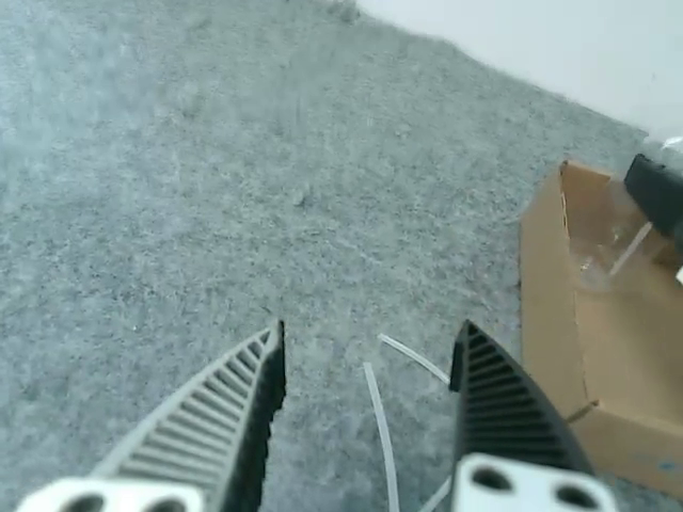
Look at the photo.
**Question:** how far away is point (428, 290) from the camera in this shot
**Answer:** Around 10.2 inches.

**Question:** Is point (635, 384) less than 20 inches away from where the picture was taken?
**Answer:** Yep.

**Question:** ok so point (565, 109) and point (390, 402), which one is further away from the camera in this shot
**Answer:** Point (565, 109).

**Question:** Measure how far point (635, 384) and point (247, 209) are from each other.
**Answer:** Around 9.2 inches.

